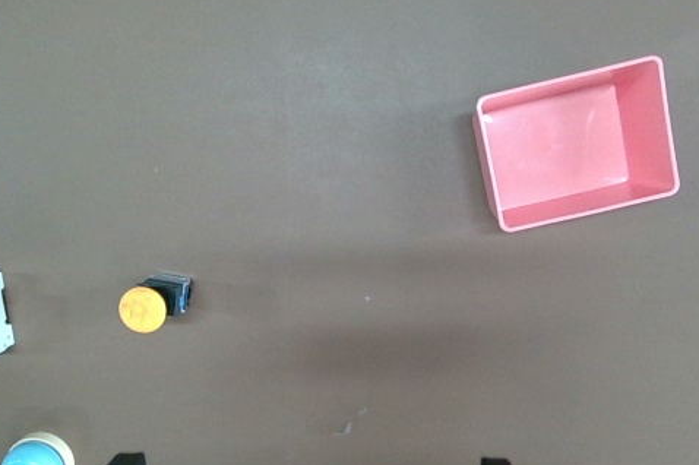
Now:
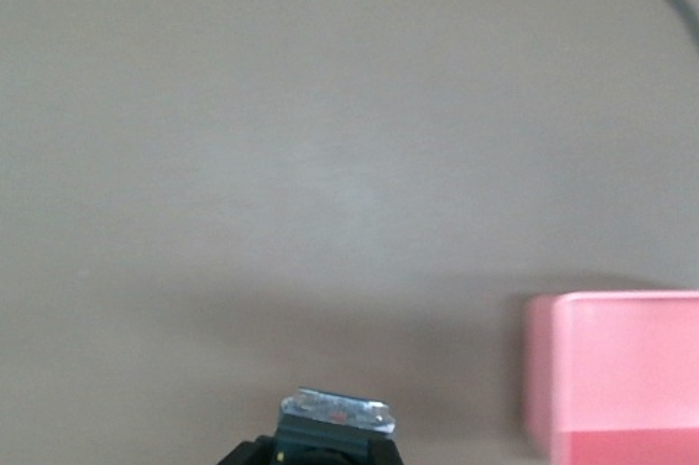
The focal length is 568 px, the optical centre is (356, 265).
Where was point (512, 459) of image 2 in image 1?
[483, 236]
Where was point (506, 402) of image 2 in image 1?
[470, 196]
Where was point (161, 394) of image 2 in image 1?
[230, 242]
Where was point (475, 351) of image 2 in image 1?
[440, 164]
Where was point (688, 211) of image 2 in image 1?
[579, 22]
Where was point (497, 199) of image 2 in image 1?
[432, 48]
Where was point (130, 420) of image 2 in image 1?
[214, 264]
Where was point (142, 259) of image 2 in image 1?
[194, 152]
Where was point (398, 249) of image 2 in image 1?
[368, 102]
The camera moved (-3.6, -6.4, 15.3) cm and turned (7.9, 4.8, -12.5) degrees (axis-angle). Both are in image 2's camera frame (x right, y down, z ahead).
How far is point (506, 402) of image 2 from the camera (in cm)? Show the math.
In image 1: (470, 196)
Lens distortion: small
Without the rotation = (470, 196) rotated by (-7.9, -4.8, 12.5) degrees = (425, 295)
Parallax in y = 295 - 402 = -107 px
Pixels from centre = 295 - 265 = 30 px
Depth = (focal length · move down - pixels from centre · move ahead) / parallax = (568 · (-6.4) - 30 · 15.3) / (-107) = (-3635.2 - 459) / (-107) = -4094.2 / (-107) = 38.3 cm
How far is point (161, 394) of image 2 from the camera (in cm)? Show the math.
In image 1: (230, 242)
Lens distortion: small
Without the rotation = (230, 242) rotated by (-7.9, -4.8, 12.5) degrees = (179, 288)
Parallax in y = 288 - 394 = -106 px
Pixels from centre = 288 - 265 = 23 px
Depth = (focal length · move down - pixels from centre · move ahead) / parallax = (568 · (-6.4) - 23 · 15.3) / (-106) = (-3635.2 - 351.9) / (-106) = -3987.1 / (-106) = 37.6 cm
